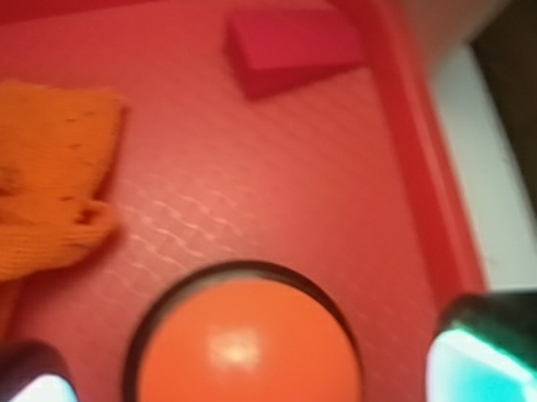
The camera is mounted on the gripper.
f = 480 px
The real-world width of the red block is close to 3.3 centimetres.
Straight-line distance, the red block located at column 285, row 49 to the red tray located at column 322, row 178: 5.6 centimetres.
